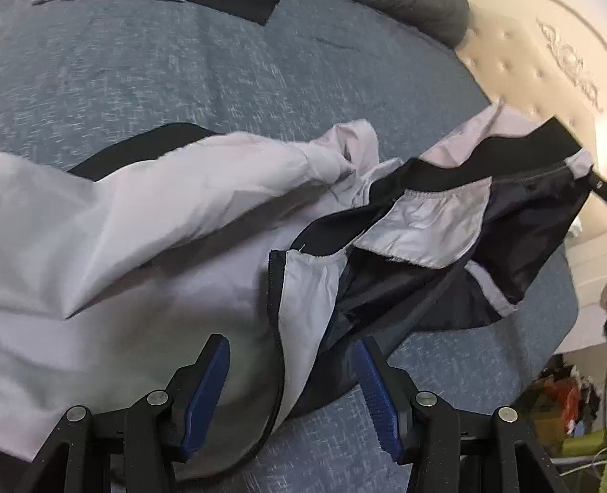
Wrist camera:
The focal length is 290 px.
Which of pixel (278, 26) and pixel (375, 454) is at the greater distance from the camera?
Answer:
Pixel (278, 26).
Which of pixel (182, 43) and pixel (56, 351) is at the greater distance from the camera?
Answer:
Pixel (182, 43).
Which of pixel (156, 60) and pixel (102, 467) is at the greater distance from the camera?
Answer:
Pixel (156, 60).
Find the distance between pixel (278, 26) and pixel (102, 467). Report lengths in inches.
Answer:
22.4 inches.
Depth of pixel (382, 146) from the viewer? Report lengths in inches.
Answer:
14.6 inches.
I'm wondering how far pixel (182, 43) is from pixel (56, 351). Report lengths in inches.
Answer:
14.1 inches.
